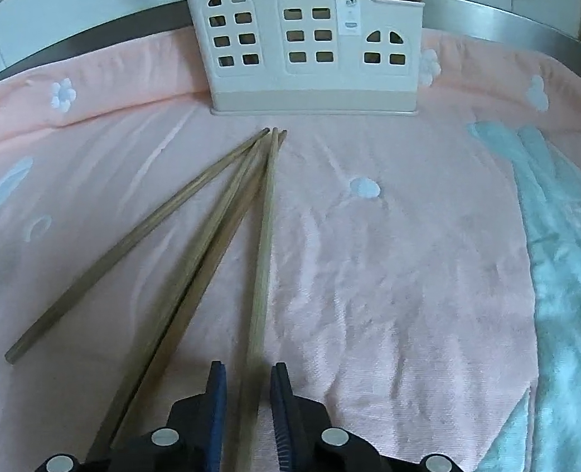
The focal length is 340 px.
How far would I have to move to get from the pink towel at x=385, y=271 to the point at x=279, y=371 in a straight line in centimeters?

7.4

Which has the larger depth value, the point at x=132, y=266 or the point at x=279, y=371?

point at x=132, y=266

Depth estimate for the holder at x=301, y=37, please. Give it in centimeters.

24.5

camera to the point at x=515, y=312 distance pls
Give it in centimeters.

13.5

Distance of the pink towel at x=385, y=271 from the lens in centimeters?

15.7

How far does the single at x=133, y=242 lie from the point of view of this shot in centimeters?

18.1

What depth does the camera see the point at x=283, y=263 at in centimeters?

16.3

